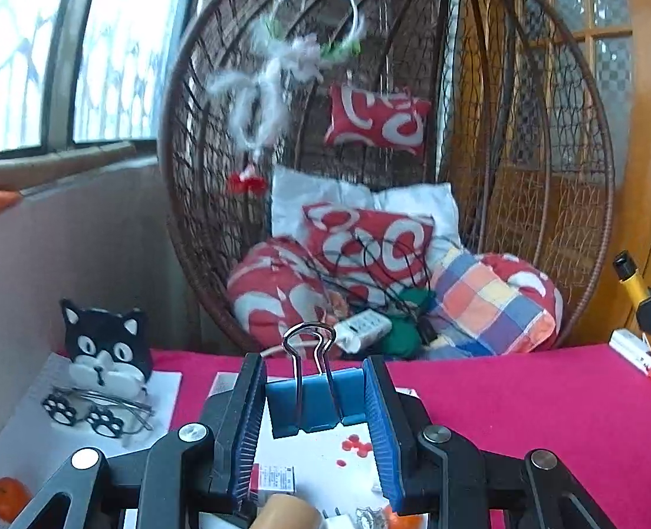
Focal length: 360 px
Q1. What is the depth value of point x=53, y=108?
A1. It's 0.515m away.

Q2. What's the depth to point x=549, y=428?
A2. Around 0.426m.

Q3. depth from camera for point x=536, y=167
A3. The camera is 0.896m from point x=536, y=167.

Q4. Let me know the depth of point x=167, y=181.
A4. Maybe 0.475m.

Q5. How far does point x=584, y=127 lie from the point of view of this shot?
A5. About 0.723m from the camera.

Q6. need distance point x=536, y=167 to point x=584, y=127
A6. About 0.202m.

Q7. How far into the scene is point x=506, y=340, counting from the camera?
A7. That's 0.652m.

